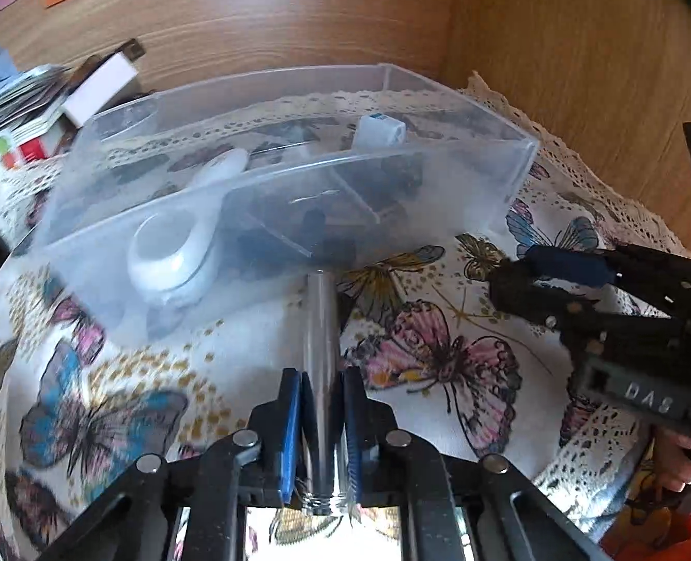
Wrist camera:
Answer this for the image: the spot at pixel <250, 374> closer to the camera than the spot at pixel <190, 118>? yes
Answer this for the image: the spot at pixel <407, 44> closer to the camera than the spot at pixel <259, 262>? no
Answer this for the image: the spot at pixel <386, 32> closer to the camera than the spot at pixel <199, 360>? no
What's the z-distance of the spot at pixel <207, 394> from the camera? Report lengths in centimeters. around 11.6 cm
